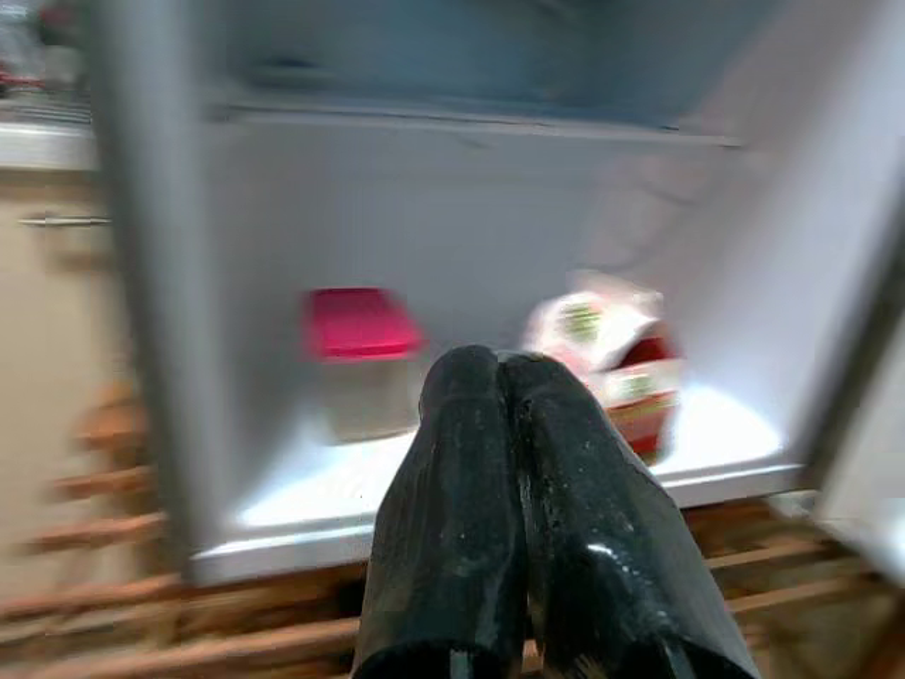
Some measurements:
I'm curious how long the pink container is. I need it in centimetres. It measures roughly 10 centimeters.
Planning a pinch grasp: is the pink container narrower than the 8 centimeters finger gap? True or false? True.
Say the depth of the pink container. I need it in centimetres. It's about 32 centimeters away.
